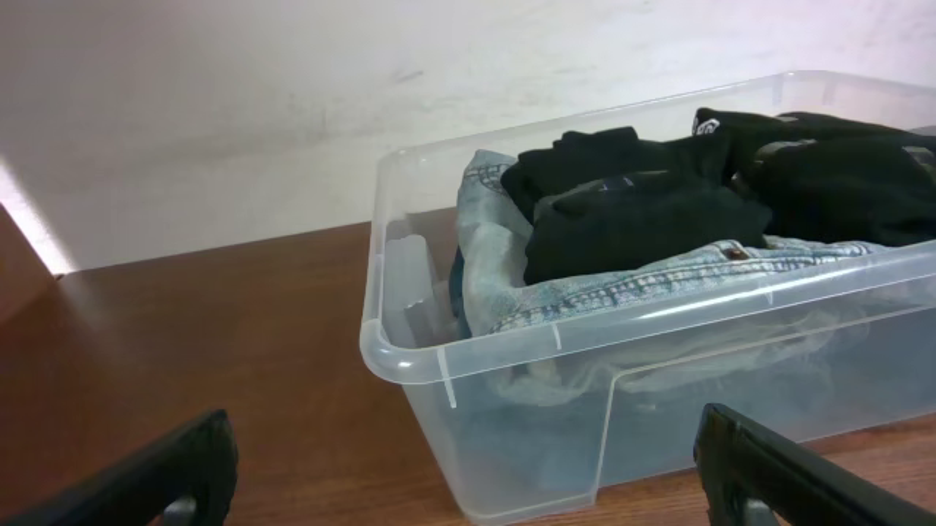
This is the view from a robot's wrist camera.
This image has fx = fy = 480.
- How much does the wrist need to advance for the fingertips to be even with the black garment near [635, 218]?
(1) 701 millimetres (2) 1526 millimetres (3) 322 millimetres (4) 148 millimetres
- (4)
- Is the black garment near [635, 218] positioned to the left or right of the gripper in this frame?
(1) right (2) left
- (1)
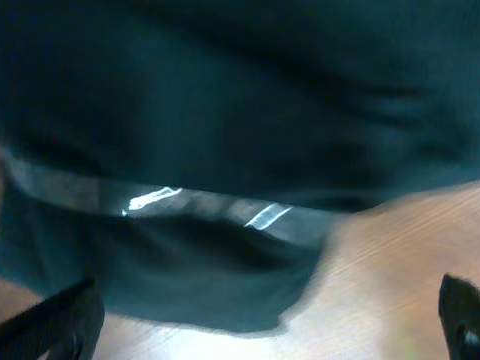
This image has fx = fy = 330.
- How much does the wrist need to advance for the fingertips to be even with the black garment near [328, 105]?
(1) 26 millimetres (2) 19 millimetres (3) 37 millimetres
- (3)
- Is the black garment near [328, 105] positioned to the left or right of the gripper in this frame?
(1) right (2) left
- (1)
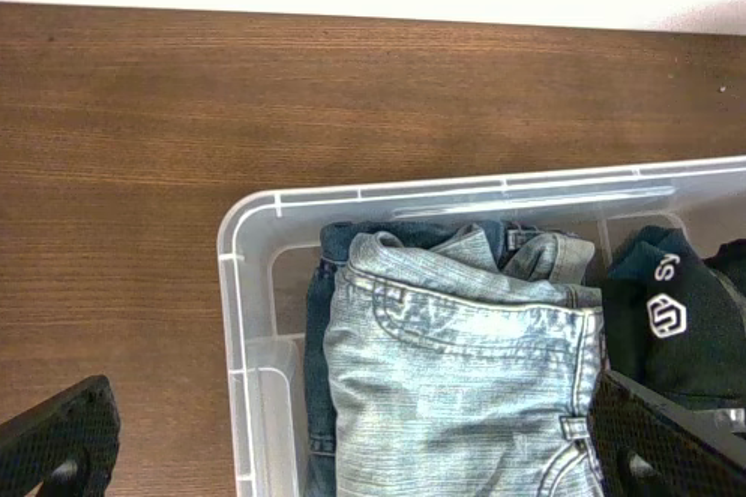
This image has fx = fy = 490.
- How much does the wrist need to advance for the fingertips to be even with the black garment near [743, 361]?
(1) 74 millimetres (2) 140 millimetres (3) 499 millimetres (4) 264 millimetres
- (2)
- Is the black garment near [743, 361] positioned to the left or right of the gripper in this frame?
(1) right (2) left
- (1)
